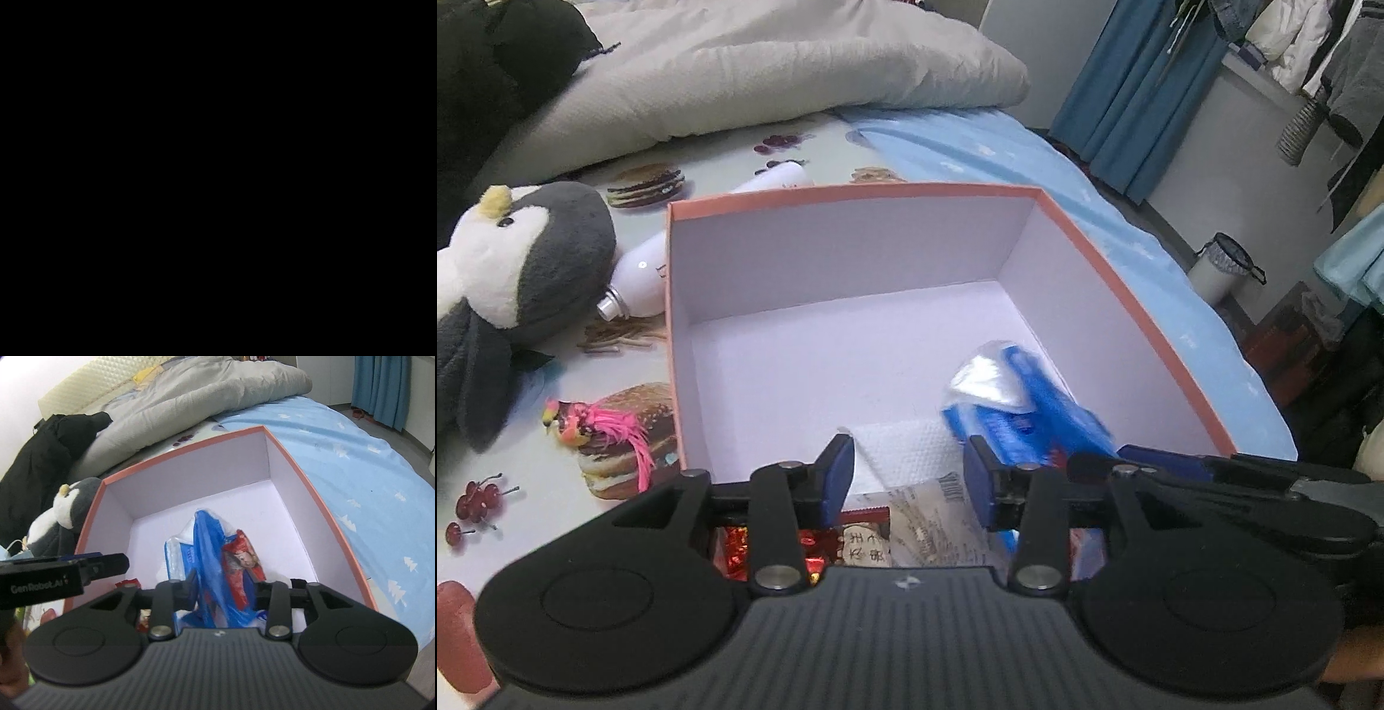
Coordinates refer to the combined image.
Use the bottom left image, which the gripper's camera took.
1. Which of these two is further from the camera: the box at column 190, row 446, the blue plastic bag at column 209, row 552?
Probably the box.
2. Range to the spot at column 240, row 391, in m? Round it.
About 0.55 metres from the camera.
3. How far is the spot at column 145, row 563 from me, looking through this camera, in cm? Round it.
33 centimetres.
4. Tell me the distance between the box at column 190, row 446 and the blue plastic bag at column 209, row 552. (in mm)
My estimate is 230 millimetres.
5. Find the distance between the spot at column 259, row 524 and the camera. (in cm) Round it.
32 centimetres.
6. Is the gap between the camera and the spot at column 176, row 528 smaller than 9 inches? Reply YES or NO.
NO
